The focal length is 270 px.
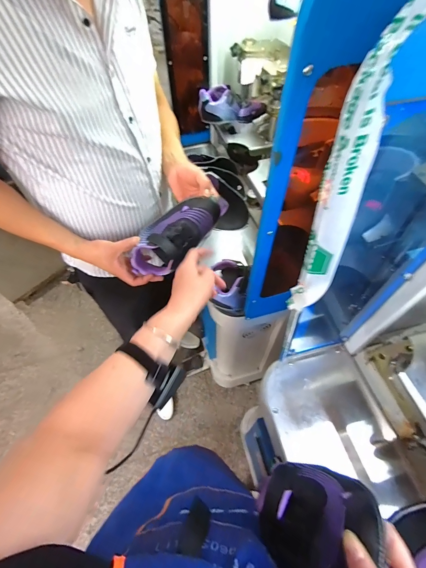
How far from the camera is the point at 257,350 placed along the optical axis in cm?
104.5

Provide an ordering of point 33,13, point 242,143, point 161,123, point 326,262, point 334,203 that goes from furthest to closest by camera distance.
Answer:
point 242,143, point 161,123, point 33,13, point 326,262, point 334,203

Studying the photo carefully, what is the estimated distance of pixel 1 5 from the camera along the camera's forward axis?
349mm

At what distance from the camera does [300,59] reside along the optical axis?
26.1 cm

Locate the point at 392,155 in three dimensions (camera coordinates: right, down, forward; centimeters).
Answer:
(37.2, -26.6, 56.5)

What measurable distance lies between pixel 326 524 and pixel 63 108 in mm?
666

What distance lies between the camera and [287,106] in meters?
0.296

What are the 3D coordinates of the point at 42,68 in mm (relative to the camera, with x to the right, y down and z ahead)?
(-251, -317, 402)

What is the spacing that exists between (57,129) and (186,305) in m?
0.366

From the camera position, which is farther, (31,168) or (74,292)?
(74,292)

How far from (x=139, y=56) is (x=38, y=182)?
32.5 cm

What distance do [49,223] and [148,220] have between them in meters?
0.209

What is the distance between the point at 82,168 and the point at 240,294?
42.7 centimetres

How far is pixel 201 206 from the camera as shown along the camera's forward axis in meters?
0.590

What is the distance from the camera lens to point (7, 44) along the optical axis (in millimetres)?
369

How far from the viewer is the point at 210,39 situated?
0.874m

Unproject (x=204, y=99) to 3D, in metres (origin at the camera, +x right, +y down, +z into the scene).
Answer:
(-0.025, -0.552, 0.816)

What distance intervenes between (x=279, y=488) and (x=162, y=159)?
664 mm

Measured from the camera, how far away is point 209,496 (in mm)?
536

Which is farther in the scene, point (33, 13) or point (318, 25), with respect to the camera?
point (33, 13)

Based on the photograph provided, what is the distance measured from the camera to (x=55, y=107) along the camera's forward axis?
0.428m

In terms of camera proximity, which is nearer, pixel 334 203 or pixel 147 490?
pixel 334 203

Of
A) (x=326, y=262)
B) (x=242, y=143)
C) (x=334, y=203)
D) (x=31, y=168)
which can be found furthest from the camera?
(x=242, y=143)
